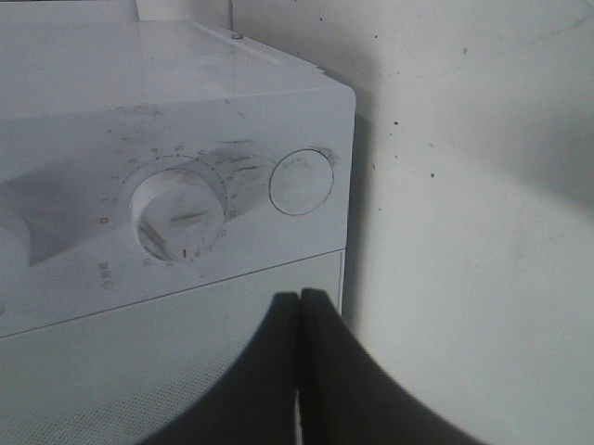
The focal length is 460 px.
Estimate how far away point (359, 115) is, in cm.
25.3
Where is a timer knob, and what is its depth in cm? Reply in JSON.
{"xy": [177, 211], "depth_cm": 19.2}
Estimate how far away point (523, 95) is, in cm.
15.5
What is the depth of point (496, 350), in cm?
18.4
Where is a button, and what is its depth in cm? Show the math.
Location: (302, 182)
Endpoints: (301, 149), (301, 214)
Size in the image = 214 − 149 = 65 px
Real size ≈ 3.4 cm
Depth = focal length × real size / size in the image = 460 × 3.4 / 65 = 24.1 cm
